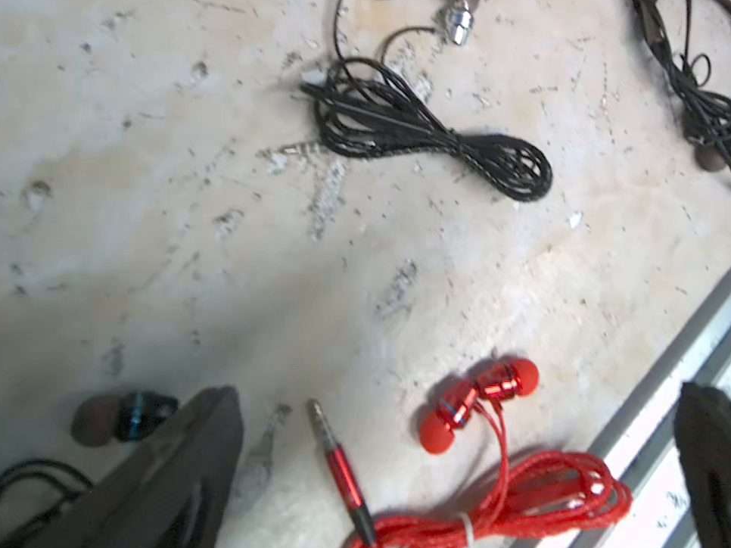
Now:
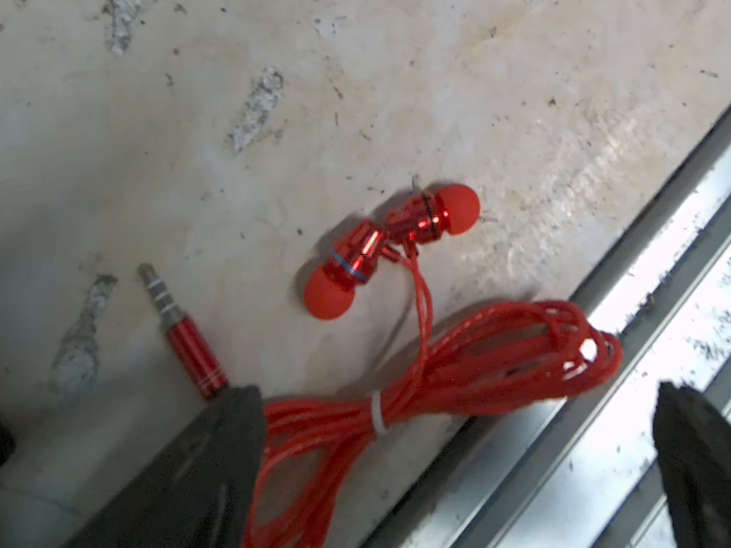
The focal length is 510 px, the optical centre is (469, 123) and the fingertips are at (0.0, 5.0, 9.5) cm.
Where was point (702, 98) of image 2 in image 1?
[676, 308]
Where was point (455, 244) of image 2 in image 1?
[518, 402]
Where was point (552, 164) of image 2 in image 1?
[581, 347]
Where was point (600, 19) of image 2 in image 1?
[616, 245]
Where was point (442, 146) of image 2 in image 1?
[512, 327]
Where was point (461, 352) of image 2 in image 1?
[521, 487]
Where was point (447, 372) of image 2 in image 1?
[513, 502]
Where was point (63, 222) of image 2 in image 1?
[262, 362]
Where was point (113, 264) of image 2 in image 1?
[290, 397]
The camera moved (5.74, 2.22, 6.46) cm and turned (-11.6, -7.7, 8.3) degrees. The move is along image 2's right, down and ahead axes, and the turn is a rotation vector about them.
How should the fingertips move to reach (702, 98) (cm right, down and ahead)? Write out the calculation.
In image 1: (676, 308)
Lens distortion: small, but non-square pixels can throw off triangulation
Depth by eye ~ 15.3 cm
Right of the camera = (x - centre x) * depth / focal length = (702 - 469) * 15.3 / 510 = 7.0 cm
Down from the camera = (y - centre y) * depth / focal length = (98 - 123) * 15.3 / 510 = -0.8 cm
Offset = (right, down, depth) - fingertips = (7.0, -0.8, 15.3) - (0.0, 5.0, 9.5) = (7.0, -5.8, 5.8) cm
If I closed now, would that point be between the fingertips? no
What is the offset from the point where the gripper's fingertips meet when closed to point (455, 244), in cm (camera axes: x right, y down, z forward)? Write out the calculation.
In image 1: (518, 402)
Lens distortion: small
With the camera's turn undone = (518, 402) rotated by (11.6, 7.7, -8.3) degrees = (612, 271)
Shift in x = 612 - 455 = 157 px
Pixels from centre = 612 - 469 = 143 px
Depth = (focal length * move right - pixels from centre * move ahead) / shift = (510 * 5.74 - 143 * 6.46) / 157 = (2927.4 - 923.78) / 157 = 2003.62 / 157 = 12.8 cm
Right of the camera ~ -0.3 cm
Down from the camera ~ 2.8 cm
Offset = (right, down, depth) - fingertips = (-0.3, 2.8, 12.8) - (0.0, 5.0, 9.5) = (-0.3, -2.2, 3.3) cm
If I closed now, would that point be between the fingertips? no
